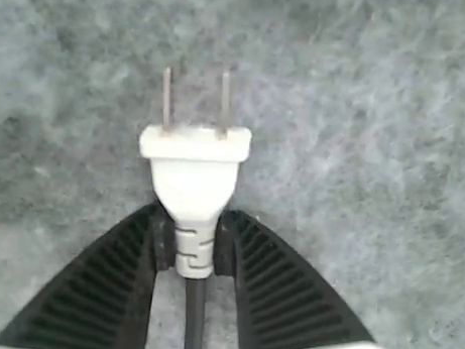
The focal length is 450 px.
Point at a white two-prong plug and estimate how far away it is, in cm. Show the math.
Position in the image: (195, 160)
Endpoints: (143, 155), (235, 184)
Apparent size = √((235 − 143)² + (184 − 155)²) = 96 px
Actual size ≈ 2.3 cm
Depth = focal length × actual size / apparent size = 450 × 2.3 / 96 = 10.8 cm
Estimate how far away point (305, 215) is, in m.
0.118
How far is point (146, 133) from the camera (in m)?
0.105
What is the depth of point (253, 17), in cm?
10.0
